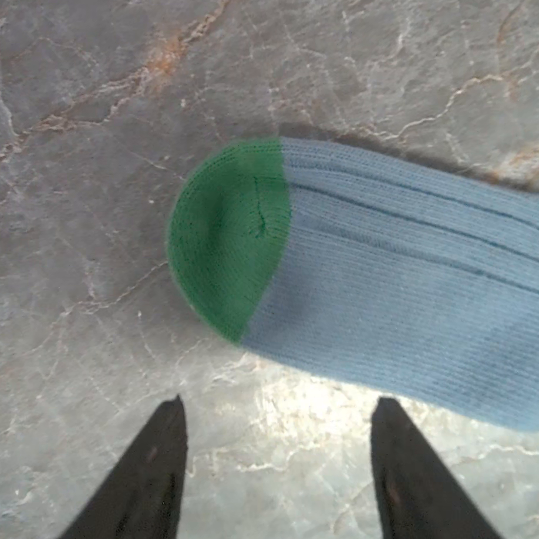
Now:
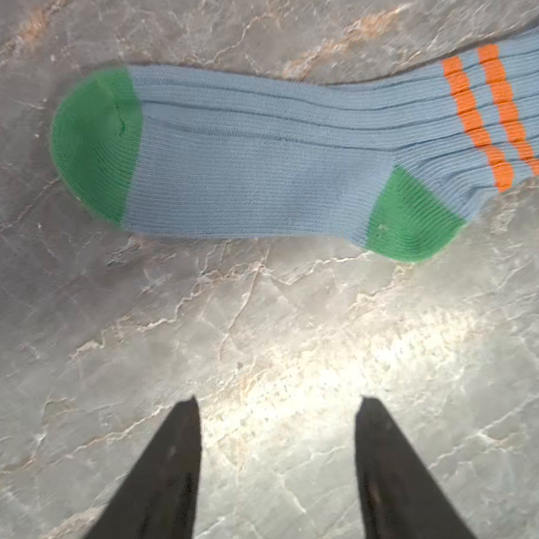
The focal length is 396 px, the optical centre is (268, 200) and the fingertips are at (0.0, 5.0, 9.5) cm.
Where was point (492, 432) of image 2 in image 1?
out of view
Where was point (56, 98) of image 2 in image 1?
[180, 158]
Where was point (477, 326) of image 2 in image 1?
out of view
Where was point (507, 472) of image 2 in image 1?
out of view
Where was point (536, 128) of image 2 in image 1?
out of view
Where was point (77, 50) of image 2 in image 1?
[215, 97]
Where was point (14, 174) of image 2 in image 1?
[119, 245]
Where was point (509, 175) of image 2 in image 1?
out of view
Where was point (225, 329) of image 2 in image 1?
[347, 498]
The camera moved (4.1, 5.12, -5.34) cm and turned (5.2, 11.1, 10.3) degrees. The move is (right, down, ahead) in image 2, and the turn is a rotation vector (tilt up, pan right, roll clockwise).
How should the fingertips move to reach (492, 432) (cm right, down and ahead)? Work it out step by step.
Same point in image 1: out of view, so can't triangulate
Estimated depth: about 20.6 cm
Right of the camera: about 11.6 cm
Down from the camera: about 11.3 cm
Offset = (right, down, depth) - fingertips = (11.6, 11.3, 20.6) - (0.0, 5.0, 9.5) = (11.6, 6.3, 11.1) cm
Between the fingers? no
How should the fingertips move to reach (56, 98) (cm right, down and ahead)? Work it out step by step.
Same point in image 1: (180, 158)
Lens distortion: small
Without the rotation = (180, 158) rotated by (-5.2, -11.1, -10.3) degrees = (92, 217)
Disparity in y = 217 - 98 = 119 px
Pixels from centre = 217 - 200 = 17 px
Depth = (focal length * move down - pixels from centre * move ahead) / disparity = (396 * 5.12 - 17 * (-5.34)) / 119 = (2027.52 - (-90.78)) / 119 = 2118.3 / 119 = 17.8 cm
Right of the camera: about -9.5 cm
Down from the camera: about -4.3 cm
Offset = (right, down, depth) - fingertips = (-9.5, -4.3, 17.8) - (0.0, 5.0, 9.5) = (-9.5, -9.3, 8.3) cm
Between the fingers? no
